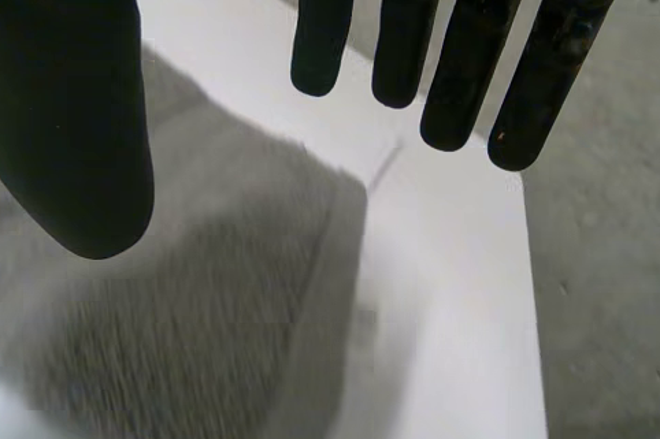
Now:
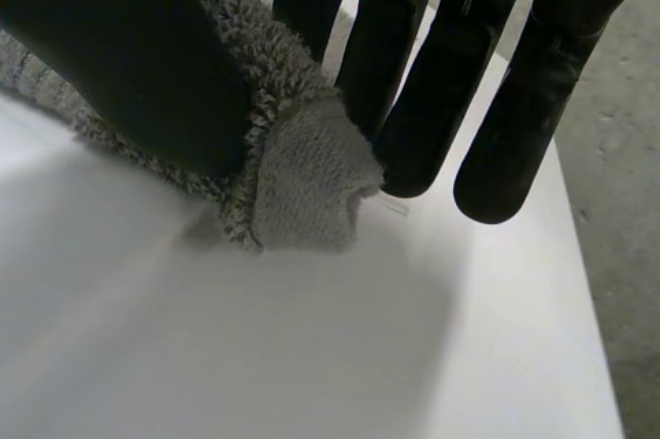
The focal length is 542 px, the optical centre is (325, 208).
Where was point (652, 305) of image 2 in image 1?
[631, 371]
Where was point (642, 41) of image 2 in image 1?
[613, 129]
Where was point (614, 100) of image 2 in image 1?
[588, 181]
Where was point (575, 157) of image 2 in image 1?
[555, 232]
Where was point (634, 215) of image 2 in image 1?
[611, 286]
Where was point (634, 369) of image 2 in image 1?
[616, 431]
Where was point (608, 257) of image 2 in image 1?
[588, 325]
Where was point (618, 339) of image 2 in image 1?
[600, 402]
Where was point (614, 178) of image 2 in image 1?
[591, 252]
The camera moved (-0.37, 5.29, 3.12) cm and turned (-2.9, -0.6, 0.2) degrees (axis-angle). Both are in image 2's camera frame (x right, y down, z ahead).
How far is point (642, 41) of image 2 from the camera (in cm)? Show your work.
Match in image 1: (613, 129)
Lens distortion: small
Without the rotation = (613, 129) rotated by (2.9, 0.6, -0.2) degrees = (623, 99)
Shift in y = 99 - 41 = 58 px
Pixels from centre = 99 - 208 = -109 px
Depth = (focal length * move down - pixels from centre * move ahead) / shift = (542 * 5.29 - (-109) * 3.12) / 58 = (2867.18 - (-340.08)) / 58 = 3207.26 / 58 = 55.3 cm
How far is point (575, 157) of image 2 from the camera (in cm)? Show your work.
Match in image 1: (555, 232)
Lens distortion: small
Without the rotation = (555, 232) rotated by (2.9, 0.6, -0.2) degrees = (562, 204)
Shift in y = 204 - 157 = 47 px
Pixels from centre = 204 - 208 = -4 px
Depth = (focal length * move down - pixels from centre * move ahead) / shift = (542 * 5.29 - (-4) * 3.12) / 47 = (2867.18 - (-12.48)) / 47 = 2879.66 / 47 = 61.3 cm
